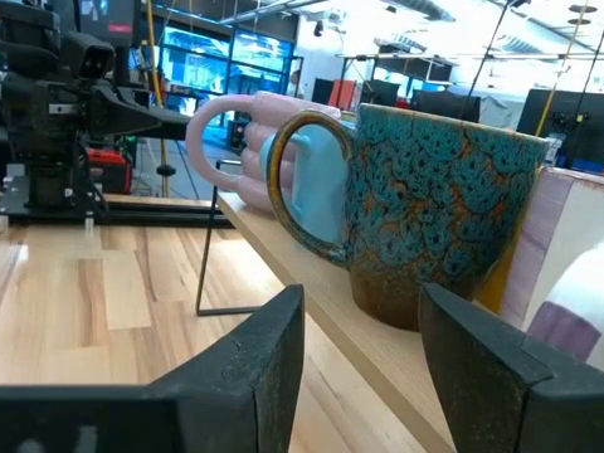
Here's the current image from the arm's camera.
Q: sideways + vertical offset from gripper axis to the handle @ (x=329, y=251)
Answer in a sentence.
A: To line the gripper up with the handle @ (x=329, y=251) in its own frame, it should move 0.010 meters left and 0.045 meters down.
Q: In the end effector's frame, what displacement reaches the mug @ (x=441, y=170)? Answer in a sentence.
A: Using the gripper's own axes, the move from the fingertips to the mug @ (x=441, y=170) is 0.042 meters right, 0.015 meters up and 0.093 meters forward.
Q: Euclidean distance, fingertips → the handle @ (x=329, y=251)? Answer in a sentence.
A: The handle @ (x=329, y=251) lies roughly 0.143 meters from the fingertips.
